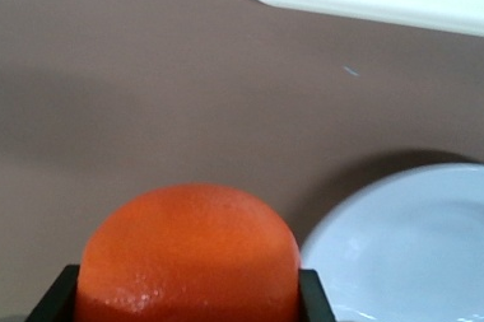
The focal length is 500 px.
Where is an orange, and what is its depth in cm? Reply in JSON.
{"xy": [185, 315], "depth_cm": 12.2}
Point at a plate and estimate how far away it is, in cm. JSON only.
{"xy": [460, 255], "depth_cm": 38.0}
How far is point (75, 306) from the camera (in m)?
0.14
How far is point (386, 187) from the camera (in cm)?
34.8
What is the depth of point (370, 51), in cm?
33.6
